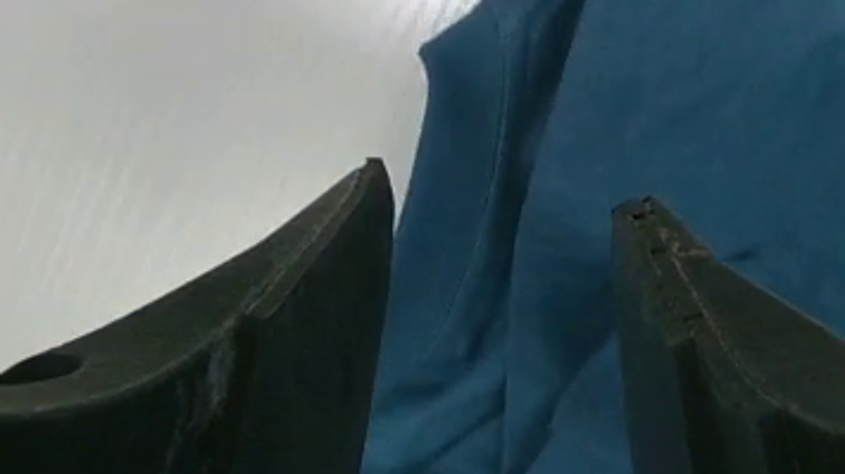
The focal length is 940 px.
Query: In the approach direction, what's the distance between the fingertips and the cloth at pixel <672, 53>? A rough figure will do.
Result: 6 centimeters.
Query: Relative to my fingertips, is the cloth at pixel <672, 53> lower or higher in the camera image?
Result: Higher.
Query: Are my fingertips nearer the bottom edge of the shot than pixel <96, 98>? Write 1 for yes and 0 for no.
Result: 1.
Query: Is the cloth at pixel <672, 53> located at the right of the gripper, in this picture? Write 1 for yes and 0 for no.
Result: 1
